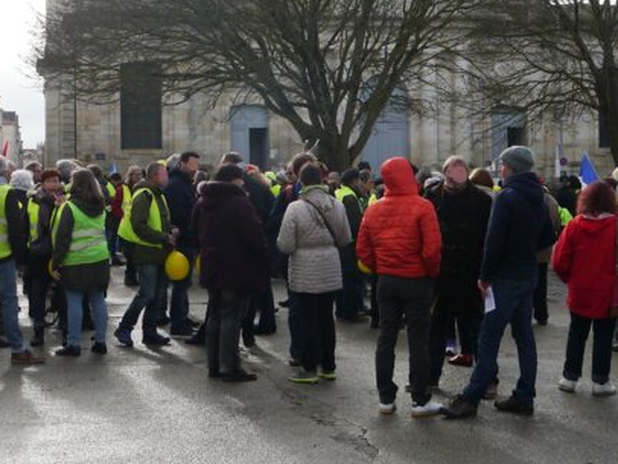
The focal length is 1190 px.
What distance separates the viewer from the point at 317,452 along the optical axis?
7514 millimetres

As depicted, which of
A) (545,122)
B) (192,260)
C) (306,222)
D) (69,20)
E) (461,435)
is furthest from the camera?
(545,122)

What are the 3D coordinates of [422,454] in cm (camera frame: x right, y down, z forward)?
(70, 137, 752)

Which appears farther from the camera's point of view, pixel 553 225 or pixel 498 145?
pixel 498 145

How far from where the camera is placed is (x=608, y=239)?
9100 mm

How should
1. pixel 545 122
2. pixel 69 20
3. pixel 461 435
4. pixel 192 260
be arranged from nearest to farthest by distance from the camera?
1. pixel 461 435
2. pixel 192 260
3. pixel 69 20
4. pixel 545 122

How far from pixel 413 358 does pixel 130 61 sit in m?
21.8

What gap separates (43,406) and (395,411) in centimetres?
261

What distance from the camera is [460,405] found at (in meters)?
8.66

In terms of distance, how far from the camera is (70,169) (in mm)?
18954

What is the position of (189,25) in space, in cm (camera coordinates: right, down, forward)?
(-294, -508, 2876)

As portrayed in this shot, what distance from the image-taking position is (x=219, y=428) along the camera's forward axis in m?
8.21

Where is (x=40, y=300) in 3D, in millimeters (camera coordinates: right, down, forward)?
(-2834, 716, 12548)

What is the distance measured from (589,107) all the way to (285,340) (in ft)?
81.3

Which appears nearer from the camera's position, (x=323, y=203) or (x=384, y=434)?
(x=384, y=434)

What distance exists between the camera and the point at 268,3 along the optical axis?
93.2 feet

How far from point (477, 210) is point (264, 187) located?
229 inches

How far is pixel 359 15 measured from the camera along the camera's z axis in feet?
97.2

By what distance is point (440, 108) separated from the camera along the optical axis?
152 feet

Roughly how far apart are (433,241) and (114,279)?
12.7 meters

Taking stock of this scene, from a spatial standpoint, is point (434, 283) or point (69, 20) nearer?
point (434, 283)

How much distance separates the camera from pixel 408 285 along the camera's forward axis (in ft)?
28.3

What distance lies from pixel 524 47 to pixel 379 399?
26.8 meters
